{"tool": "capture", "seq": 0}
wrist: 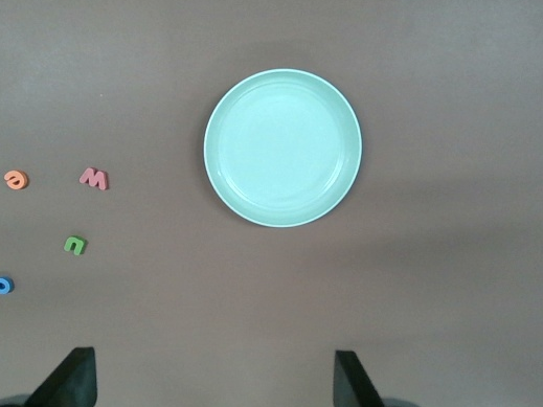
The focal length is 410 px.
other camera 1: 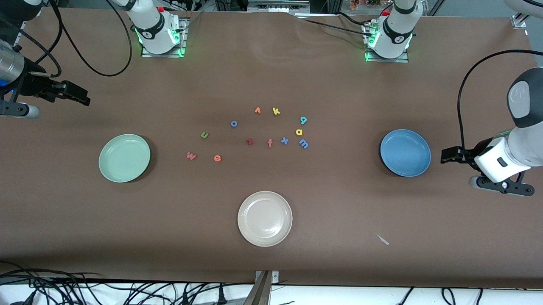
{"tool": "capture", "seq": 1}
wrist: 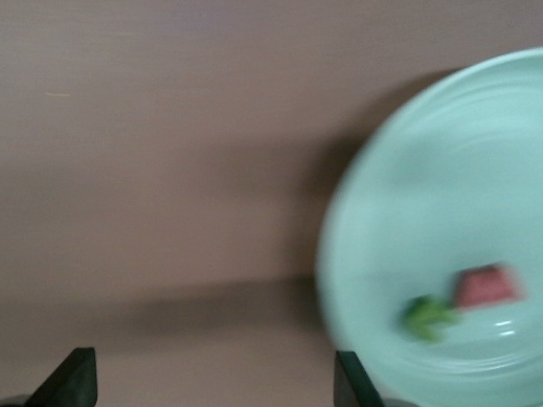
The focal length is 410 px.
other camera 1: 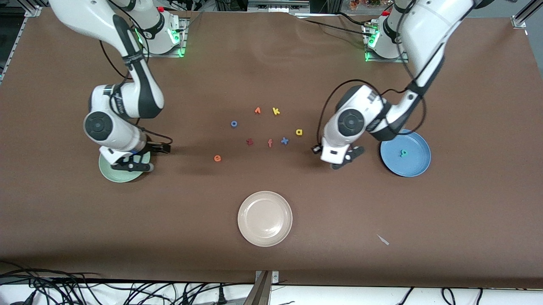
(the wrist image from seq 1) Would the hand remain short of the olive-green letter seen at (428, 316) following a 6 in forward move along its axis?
no
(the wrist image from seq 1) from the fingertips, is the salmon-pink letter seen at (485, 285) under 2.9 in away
no
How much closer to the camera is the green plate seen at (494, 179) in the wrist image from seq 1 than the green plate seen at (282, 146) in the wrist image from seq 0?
12.4 in
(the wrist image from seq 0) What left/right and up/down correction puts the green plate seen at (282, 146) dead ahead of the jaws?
right: 2.4 in and up: 4.0 in
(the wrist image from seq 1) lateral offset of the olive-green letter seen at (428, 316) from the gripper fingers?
right: 4.6 in
